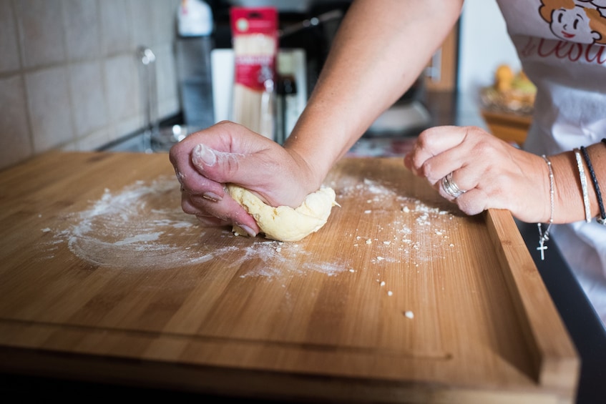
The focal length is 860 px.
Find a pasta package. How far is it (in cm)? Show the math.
Pixel: (254, 67)
Opposite edges: (254, 7), (255, 131)
Size in pixels = sqrt((255 - 254)**2 + (131 - 7)**2) = 124 px
Actual size ~ 25.0 cm
Depth = focal length * actual size / size in pixels = 860 * 25.0 / 124 = 173.4 cm
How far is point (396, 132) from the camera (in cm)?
178.1
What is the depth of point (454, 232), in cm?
103.7
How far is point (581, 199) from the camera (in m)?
1.055
